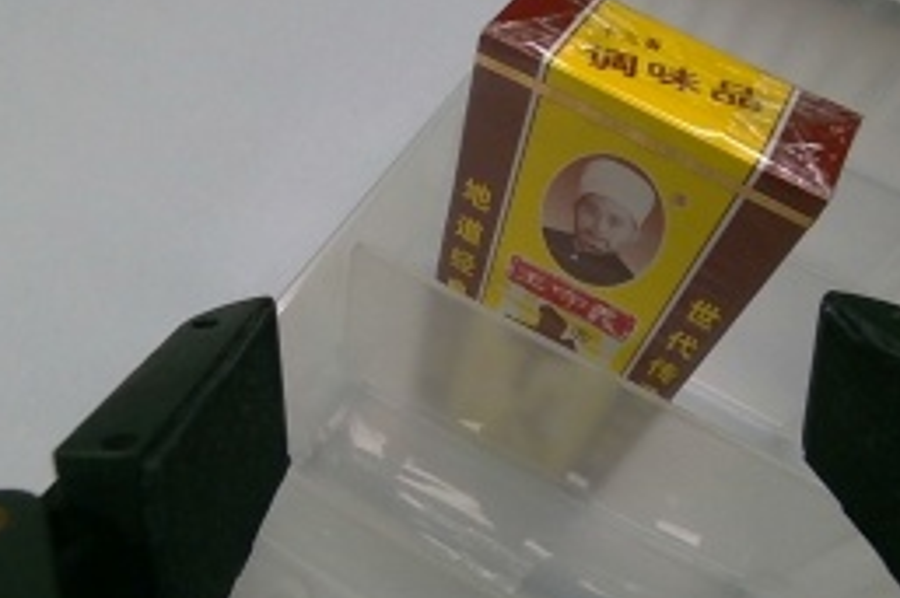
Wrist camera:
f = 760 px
Is the yellow-and-maroon box at pixel column 649, row 159 too wide for a 10 cm grip? True or false?
False.
Left or right: in which direction does the yellow-and-maroon box at pixel column 649, row 159 need to move to be horizontally centred, with the camera kept still?
Left.
Suppose the translucent plastic bin at pixel column 548, row 540 doesn't move. Would the yellow-and-maroon box at pixel column 649, row 159 have to travel farther from the camera or closer to the camera to reach it?
Farther.
In the displayed image, does the yellow-and-maroon box at pixel column 649, row 159 lie down or up relative to the translucent plastic bin at pixel column 548, row 540?
Up.
